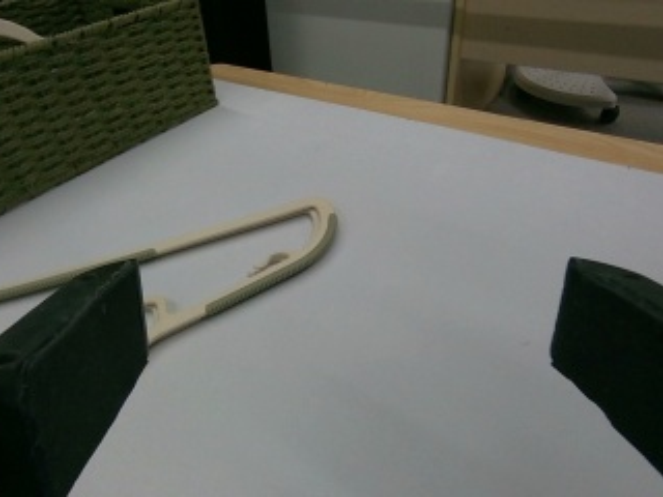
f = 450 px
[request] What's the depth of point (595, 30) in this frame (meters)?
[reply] 1.21
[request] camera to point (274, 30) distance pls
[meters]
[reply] 1.63
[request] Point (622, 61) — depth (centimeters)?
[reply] 122
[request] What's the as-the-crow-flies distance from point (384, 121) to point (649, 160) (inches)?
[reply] 10
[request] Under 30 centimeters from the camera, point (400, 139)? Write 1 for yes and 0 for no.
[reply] 0
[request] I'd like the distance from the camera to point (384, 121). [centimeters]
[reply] 47
